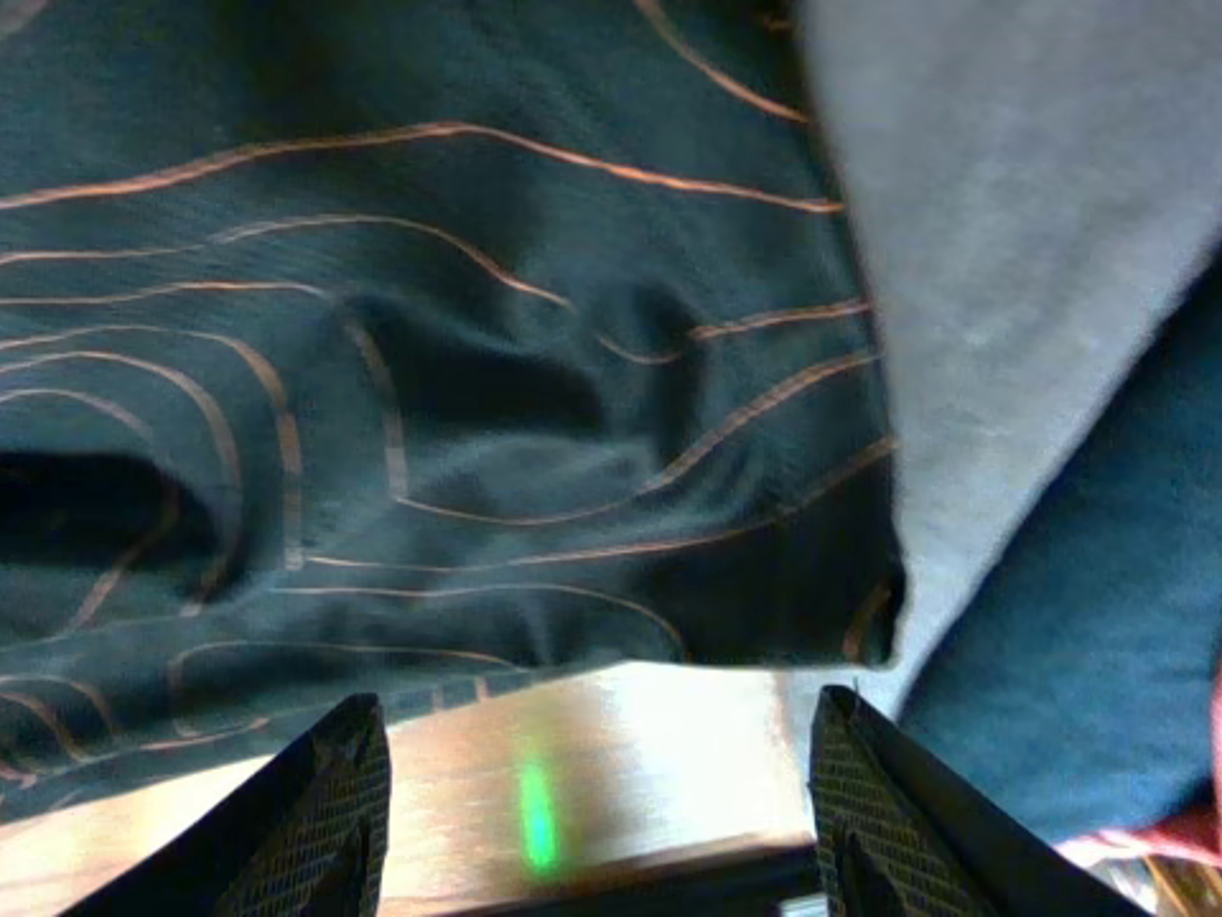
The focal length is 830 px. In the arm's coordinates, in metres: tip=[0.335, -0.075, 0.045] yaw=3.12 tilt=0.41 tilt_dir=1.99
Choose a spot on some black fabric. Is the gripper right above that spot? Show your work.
Black fabric: pixel (332, 360)
Spot straight below the gripper: (540, 475)
Error right in the image: about -0.027 m
Error up in the image: about 0.019 m
Image right, in the arm's axes = (cos(yaw), sin(yaw)) = (cos(3.12), sin(3.12)) = (-1.000, 0.022)
Image up, in the arm's axes = (-sin(yaw), cos(yaw)) = (-0.022, -1.000)
Move = error right * image right + error up * image up = -0.027 * (-1.000, 0.022) + 0.019 * (-0.022, -1.000) = (0.027, -0.020) m
New position = tip + move = (0.335, -0.075) + (0.027, -0.020) = (0.362, -0.095) m
Distance to move = sqrt(0.027^2 + (-0.020)^2) = 0.034 m
Lined up (within 0.02 m)? 0.034 >= 0.02, so no
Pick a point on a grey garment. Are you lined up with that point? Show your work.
Grey garment: pixel (1062, 136)
Spot straight below the gripper: (540, 475)
Error right in the image: about 0.063 m
Error up in the image: about 0.049 m
Image right, in the arm's axes = (cos(yaw), sin(yaw)) = (cos(3.12), sin(3.12)) = (-1.000, 0.022)
Image up, in the arm's axes = (-sin(yaw), cos(yaw)) = (-0.022, -1.000)
Move = error right * image right + error up * image up = 0.063 * (-1.000, 0.022) + 0.049 * (-0.022, -1.000) = (-0.064, -0.048) m
New position = tip + move = (0.335, -0.075) + (-0.064, -0.048) = (0.271, -0.123) m
Distance to move = sqrt((-0.064)^2 + (-0.048)^2) = 0.080 m
Lined up (within 0.02 m)? 0.080 >= 0.02, so no
